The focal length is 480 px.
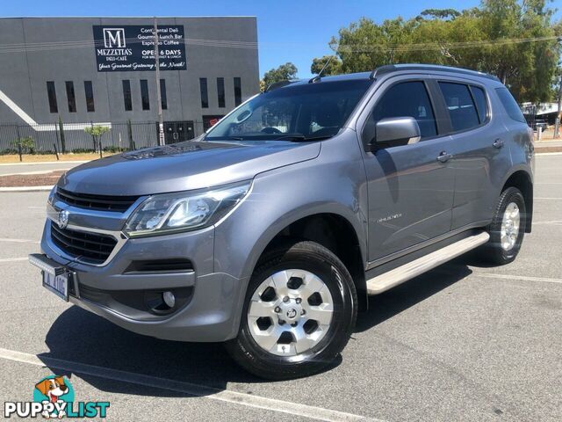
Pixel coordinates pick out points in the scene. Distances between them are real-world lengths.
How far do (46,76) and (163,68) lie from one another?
9.65 meters

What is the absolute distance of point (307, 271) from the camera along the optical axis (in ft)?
9.78

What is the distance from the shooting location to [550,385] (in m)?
2.88

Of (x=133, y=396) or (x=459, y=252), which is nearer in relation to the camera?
(x=133, y=396)

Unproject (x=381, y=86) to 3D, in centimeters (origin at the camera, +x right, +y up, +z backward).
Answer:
(77, 95, -370)

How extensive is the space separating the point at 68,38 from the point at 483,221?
141 feet

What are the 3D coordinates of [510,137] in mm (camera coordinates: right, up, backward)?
(2376, 759, -4992)

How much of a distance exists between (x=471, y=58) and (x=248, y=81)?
18388 mm

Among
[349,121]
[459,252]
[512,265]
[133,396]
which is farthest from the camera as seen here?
[512,265]

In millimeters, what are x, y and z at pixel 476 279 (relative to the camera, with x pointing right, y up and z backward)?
(2002, -697, -4945)

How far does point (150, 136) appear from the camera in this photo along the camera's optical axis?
42188 mm

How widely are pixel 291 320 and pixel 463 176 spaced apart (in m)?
2.25

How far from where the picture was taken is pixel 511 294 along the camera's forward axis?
448cm

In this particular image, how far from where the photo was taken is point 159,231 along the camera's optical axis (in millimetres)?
2541

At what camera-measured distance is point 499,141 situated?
15.6 ft

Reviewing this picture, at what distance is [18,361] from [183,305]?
1600 millimetres

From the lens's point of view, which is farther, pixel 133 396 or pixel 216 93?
pixel 216 93

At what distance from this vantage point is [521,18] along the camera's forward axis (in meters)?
37.5

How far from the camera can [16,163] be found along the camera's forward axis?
31125 mm

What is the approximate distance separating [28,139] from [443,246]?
41.6 meters

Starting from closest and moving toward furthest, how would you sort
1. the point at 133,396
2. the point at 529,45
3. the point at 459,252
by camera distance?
the point at 133,396 → the point at 459,252 → the point at 529,45

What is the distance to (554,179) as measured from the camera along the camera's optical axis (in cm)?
1315

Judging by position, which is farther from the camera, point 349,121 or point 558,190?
point 558,190
